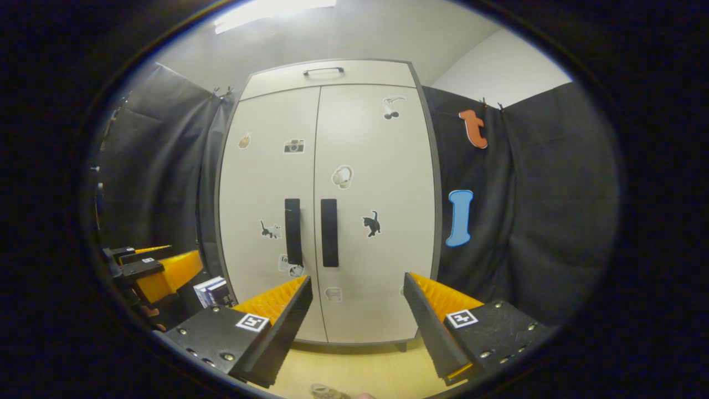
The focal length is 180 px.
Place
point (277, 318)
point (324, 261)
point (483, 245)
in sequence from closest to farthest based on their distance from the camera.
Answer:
point (277, 318), point (324, 261), point (483, 245)

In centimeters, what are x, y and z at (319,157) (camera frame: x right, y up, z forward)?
(-6.9, 10.4, 33.3)

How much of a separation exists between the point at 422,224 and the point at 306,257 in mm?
247

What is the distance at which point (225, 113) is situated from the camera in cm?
61.4

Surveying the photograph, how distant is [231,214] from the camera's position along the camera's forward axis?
0.32 metres

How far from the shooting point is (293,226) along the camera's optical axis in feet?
0.97

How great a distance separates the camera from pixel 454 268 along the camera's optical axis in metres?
0.72

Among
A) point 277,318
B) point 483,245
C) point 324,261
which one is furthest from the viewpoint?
point 483,245

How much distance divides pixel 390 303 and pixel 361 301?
66 mm

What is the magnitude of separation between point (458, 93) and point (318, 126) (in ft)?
4.88

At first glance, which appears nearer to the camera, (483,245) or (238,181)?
(238,181)

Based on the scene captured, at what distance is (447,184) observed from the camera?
71.4 cm

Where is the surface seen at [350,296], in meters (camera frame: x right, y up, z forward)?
(-0.008, -0.225, 0.330)

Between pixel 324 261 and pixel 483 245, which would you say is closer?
pixel 324 261

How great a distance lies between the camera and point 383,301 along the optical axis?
1.091 ft

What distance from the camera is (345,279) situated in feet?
1.09

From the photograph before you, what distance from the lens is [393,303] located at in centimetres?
33.3

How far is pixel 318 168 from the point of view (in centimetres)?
33.3

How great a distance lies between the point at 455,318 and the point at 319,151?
0.35m

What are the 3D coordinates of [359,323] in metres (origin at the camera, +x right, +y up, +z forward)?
(0.011, -0.322, 0.330)

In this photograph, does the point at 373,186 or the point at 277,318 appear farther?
the point at 373,186

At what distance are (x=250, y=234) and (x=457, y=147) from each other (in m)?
0.89

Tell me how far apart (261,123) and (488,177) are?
0.98m
